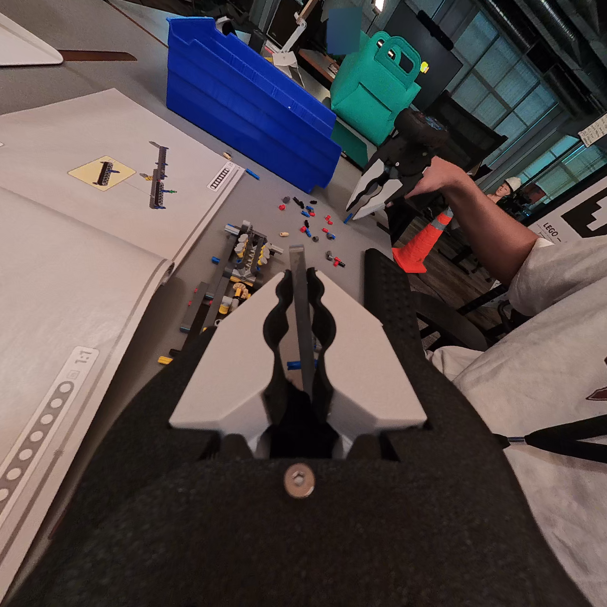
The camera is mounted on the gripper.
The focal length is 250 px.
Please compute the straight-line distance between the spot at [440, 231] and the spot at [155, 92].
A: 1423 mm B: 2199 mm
B
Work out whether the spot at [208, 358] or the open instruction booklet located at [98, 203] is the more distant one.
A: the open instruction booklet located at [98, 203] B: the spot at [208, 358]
A
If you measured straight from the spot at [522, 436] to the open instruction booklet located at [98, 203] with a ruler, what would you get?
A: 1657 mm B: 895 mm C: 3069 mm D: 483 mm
D
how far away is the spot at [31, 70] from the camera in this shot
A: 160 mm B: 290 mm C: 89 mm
B
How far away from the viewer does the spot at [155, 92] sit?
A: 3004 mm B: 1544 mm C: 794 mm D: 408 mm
D
